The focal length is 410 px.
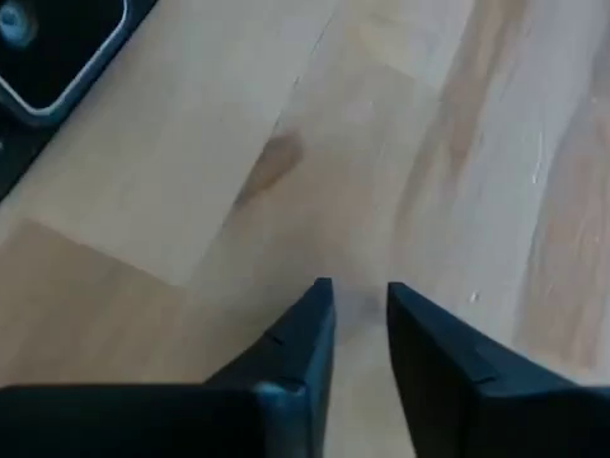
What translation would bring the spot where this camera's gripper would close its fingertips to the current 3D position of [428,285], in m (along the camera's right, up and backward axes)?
(0.020, 0.003, -0.009)

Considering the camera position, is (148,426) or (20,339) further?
(20,339)

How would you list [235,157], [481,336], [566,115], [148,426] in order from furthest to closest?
[566,115]
[235,157]
[481,336]
[148,426]

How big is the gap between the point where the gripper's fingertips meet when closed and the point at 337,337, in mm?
12

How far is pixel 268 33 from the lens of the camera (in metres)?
0.139

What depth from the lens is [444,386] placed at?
6.7cm

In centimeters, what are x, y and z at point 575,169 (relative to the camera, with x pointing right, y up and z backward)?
(9.3, 2.0, -13.7)

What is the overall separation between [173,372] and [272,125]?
0.247 feet

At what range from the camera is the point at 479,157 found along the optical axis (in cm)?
13.4

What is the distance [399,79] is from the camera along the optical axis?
0.457 ft

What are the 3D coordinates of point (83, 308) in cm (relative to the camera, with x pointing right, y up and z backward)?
(-5.6, -2.0, -10.5)

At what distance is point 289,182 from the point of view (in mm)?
122

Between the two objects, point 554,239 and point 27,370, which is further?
point 554,239

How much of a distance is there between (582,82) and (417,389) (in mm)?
140

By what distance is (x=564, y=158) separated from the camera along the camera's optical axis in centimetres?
13.8

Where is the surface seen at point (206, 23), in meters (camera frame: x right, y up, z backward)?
(-0.032, 0.068, -0.137)

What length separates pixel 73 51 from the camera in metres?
0.107

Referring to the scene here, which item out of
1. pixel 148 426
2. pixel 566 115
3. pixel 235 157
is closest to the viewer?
pixel 148 426

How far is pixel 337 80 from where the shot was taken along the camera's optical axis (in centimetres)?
13.6

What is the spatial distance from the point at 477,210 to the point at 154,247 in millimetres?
96

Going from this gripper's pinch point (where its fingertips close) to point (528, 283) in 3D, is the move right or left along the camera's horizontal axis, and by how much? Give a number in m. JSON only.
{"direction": "right", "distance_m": 0.052}

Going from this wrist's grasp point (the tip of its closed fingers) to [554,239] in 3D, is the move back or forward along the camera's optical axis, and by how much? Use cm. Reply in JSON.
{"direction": "forward", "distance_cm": 1.9}

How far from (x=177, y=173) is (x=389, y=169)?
0.209 ft

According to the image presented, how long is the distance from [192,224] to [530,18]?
151mm

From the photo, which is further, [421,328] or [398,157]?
[398,157]

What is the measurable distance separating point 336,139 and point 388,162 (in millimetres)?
18

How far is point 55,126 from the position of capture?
4.63 inches
